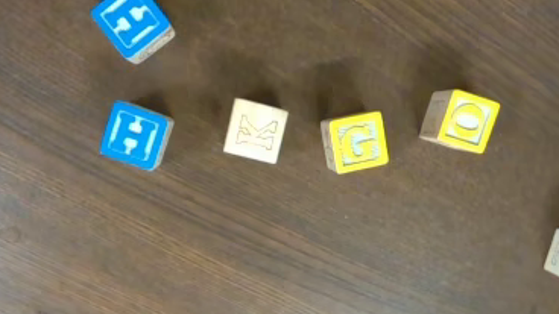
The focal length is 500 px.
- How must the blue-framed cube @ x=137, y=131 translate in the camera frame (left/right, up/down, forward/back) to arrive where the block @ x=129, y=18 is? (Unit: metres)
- 0.001 metres left / 0.056 metres up / 0.012 metres back
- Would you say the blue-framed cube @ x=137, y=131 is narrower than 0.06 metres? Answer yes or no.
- Yes
